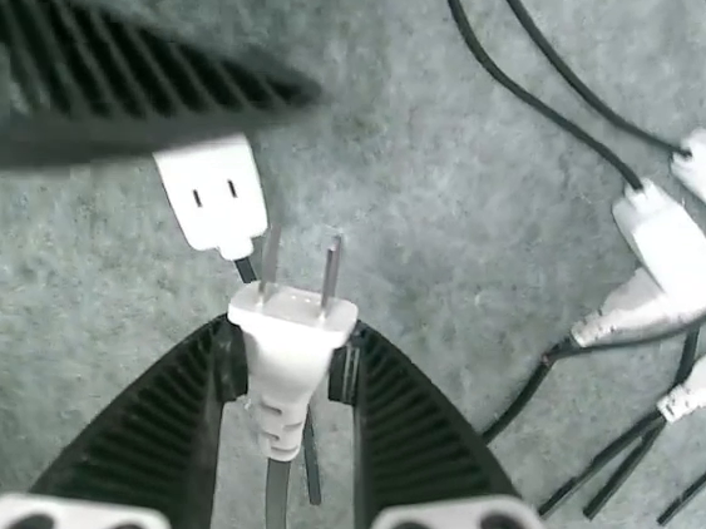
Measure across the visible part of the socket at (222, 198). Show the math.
Real size ~ 3.0 cm
Edges: (175, 214), (261, 186)
Apparent size = sqrt((261 - 175)**2 + (214 - 186)**2) = 90 px
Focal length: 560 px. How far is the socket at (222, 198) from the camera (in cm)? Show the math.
Depth = focal length * real size / apparent size = 560 * 3.0 / 90 = 18.7 cm
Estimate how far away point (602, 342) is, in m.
0.253
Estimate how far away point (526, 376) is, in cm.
25.4
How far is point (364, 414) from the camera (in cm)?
9.8
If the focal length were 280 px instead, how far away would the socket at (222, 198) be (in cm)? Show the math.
Depth = focal length * real size / apparent size = 280 * 3.0 / 90 = 9.3 cm
